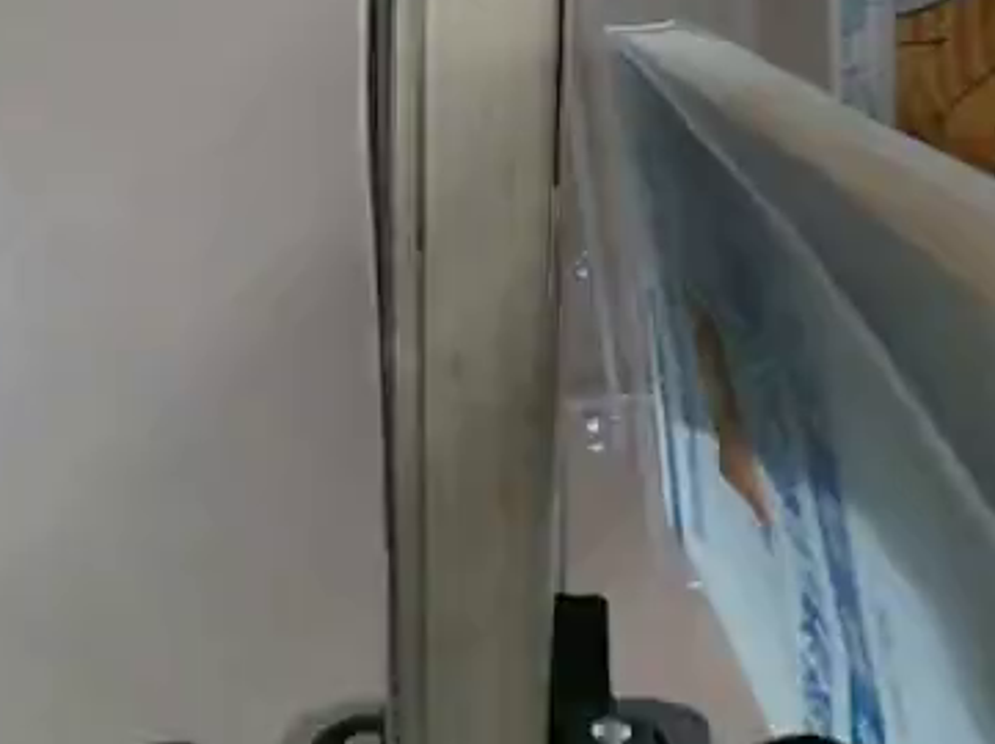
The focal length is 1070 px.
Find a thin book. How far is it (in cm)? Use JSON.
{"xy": [469, 293], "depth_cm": 8.4}
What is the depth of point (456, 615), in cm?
9.1
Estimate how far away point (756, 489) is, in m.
0.241
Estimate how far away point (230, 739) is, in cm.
52.7
